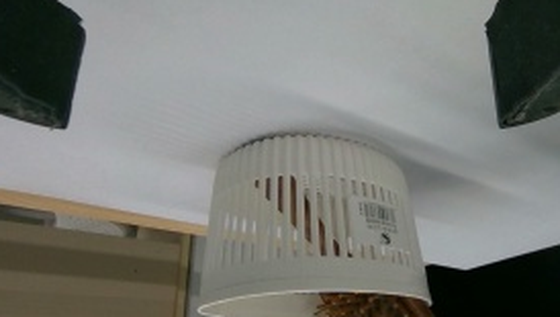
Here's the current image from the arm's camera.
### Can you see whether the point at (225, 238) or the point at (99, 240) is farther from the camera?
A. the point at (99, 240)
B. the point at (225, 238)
A

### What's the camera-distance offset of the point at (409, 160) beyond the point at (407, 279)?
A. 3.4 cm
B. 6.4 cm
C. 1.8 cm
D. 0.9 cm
B

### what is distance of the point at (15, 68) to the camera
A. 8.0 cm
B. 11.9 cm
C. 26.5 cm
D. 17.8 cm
A

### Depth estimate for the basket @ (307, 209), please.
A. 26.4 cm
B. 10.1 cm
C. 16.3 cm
A

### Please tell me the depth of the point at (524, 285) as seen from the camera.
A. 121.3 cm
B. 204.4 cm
A

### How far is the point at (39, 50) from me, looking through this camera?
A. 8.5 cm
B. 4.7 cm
A

